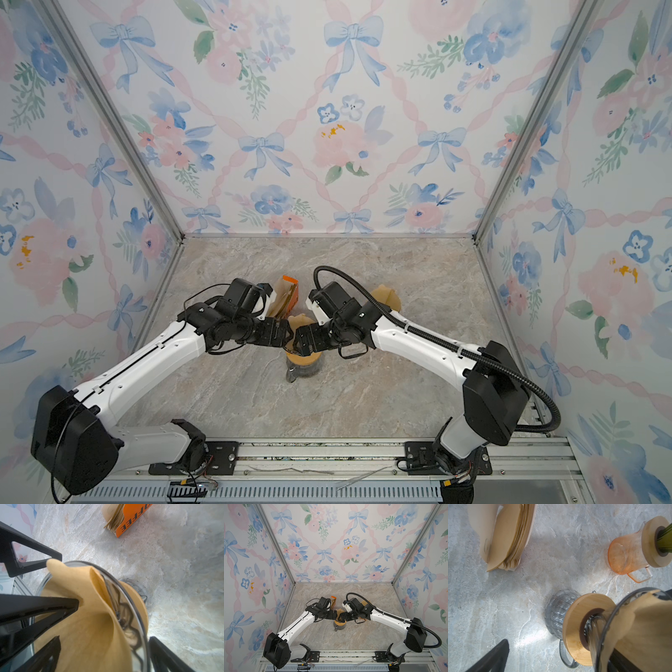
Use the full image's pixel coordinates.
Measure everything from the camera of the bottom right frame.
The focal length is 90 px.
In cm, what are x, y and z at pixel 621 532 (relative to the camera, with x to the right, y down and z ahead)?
(19.6, -16.5, 31.8)

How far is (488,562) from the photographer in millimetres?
174

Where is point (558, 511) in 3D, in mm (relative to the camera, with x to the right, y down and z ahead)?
(-4, -178, 237)

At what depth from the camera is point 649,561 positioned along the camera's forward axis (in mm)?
213

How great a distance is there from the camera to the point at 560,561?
9.39 inches

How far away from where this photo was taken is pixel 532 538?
0.213 m

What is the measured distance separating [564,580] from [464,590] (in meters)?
0.206

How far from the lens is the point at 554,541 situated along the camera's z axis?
0.763ft

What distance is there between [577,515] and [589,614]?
248 millimetres

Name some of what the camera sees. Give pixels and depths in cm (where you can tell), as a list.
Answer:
- dripper [599,629]
- ribbed glass server [556,611]
- wooden collar [573,614]: 12.7 cm

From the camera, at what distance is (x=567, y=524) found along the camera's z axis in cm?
24.6

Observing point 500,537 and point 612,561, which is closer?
point 500,537

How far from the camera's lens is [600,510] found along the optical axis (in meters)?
0.285

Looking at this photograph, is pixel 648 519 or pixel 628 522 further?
pixel 648 519

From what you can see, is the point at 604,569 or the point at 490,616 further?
the point at 604,569

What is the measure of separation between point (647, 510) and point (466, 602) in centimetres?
60.5

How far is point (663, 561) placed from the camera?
0.216 meters

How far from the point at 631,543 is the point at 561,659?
31.7cm
